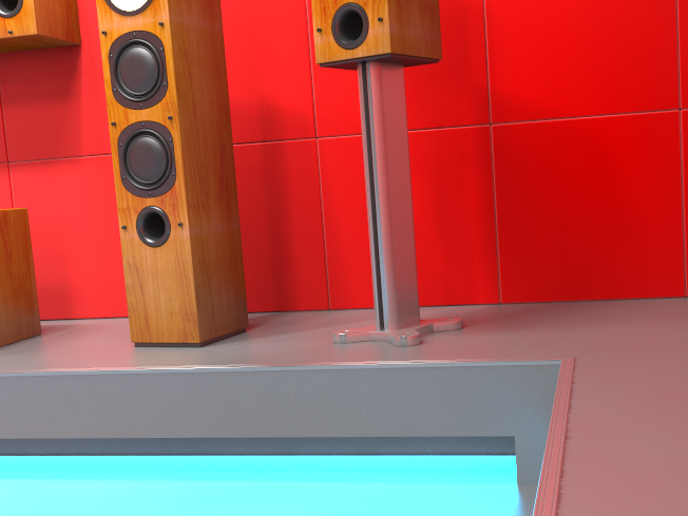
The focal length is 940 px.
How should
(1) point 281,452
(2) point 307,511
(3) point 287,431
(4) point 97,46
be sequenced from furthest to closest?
1. (4) point 97,46
2. (1) point 281,452
3. (3) point 287,431
4. (2) point 307,511

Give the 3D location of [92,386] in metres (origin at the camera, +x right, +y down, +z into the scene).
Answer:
(-0.55, 0.28, 2.07)

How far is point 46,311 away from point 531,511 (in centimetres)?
184

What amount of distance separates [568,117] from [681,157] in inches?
12.4

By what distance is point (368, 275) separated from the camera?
2.70 meters

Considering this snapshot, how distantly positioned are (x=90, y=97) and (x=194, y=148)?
76 centimetres

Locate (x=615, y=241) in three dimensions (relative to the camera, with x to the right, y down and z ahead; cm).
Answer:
(74, -5, 251)

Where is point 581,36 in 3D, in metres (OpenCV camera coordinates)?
(0.63, -0.59, 2.48)

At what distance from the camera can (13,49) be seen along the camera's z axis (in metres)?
2.87

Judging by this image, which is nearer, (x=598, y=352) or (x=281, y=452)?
(x=598, y=352)

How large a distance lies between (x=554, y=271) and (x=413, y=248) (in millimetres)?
530

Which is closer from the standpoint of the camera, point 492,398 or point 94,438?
point 492,398

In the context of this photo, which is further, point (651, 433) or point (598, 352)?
point (598, 352)

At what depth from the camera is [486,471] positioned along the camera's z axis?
6.38ft

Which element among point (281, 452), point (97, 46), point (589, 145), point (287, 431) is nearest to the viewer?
point (287, 431)

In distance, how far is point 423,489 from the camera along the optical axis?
1866mm

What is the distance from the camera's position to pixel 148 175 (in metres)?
2.27

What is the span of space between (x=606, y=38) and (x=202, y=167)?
43.7 inches

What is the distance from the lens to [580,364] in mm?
1752

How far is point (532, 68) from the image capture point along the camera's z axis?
2522mm

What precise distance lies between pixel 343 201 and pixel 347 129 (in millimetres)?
204

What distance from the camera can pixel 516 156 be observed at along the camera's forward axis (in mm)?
2557

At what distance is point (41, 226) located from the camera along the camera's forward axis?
2963 millimetres
